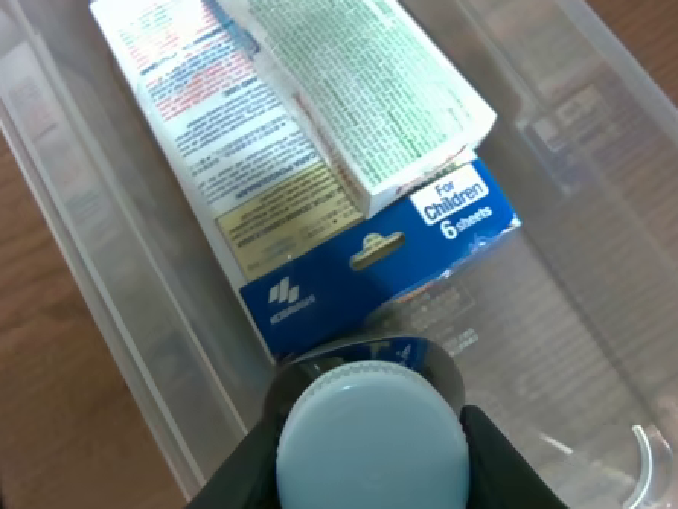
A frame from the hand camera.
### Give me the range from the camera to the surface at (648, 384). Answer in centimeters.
18.5

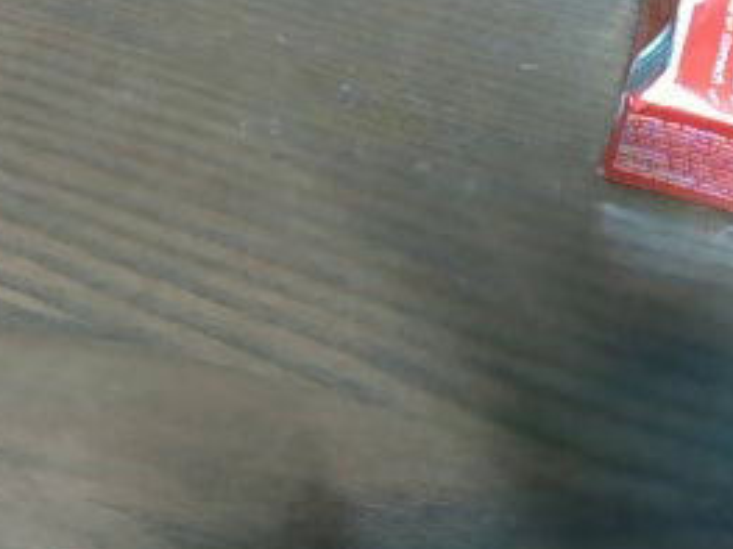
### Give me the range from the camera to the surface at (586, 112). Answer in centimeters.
22.8

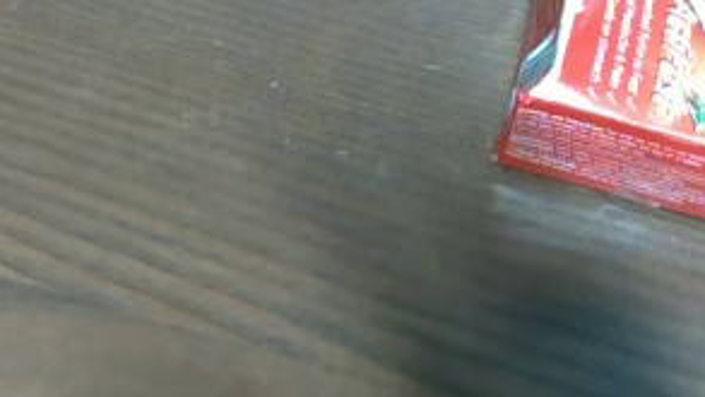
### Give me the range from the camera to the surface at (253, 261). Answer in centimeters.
20.7

